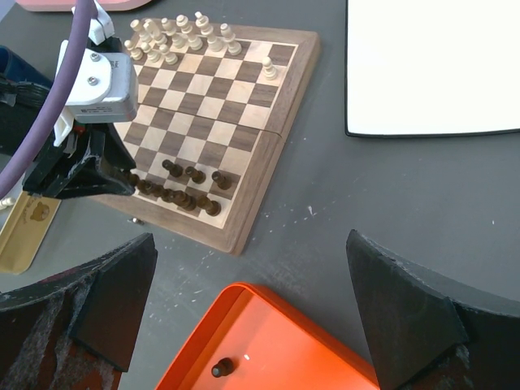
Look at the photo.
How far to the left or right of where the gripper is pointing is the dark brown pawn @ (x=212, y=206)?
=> It comes to 46 mm left.
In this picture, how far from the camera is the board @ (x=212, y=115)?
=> Its depth is about 393 mm.
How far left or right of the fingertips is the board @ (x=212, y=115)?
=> I'd say 54 mm left.
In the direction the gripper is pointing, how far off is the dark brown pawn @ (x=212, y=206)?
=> 130 mm ahead.
